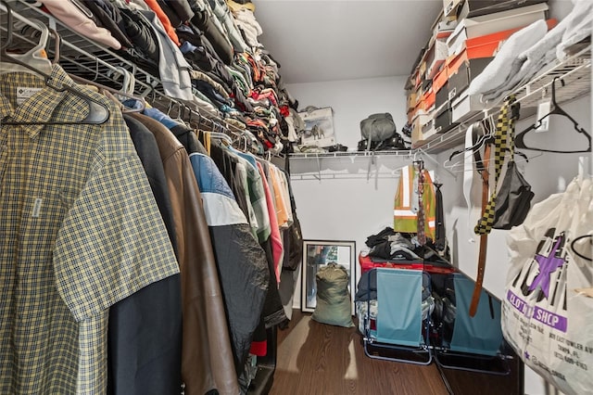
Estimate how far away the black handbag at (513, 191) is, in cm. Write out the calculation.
Endpoints: (515, 162), (492, 228)
Real span ≈ 23.9 cm
Span in pixels = √((515 - 492)² + (228 - 162)²) = 70 px
Focal length ≈ 240 px
Depth = focal length · real span / span in pixels = 240 · 23.9 / 70 = 81.9 cm
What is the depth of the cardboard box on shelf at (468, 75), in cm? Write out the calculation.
Endpoints: (487, 56), (449, 99)
Real span ≈ 30.0 cm
Span in pixels = √((487 - 449)² + (99 - 56)²) = 57 px
Depth = focal length · real span / span in pixels = 240 · 30.0 / 57 = 126.3 cm
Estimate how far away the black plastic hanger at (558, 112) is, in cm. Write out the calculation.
Endpoints: (514, 139), (591, 139)
Real span ≈ 23.9 cm
Span in pixels = 591 - 514 = 77 px
Depth = focal length · real span / span in pixels = 240 · 23.9 / 77 = 74.5 cm
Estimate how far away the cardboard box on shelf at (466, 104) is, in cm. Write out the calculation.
Endpoints: (466, 89), (466, 120)
Real span ≈ 15.1 cm
Span in pixels = 120 - 89 = 31 px
Depth = focal length · real span / span in pixels = 240 · 15.1 / 31 = 116.9 cm
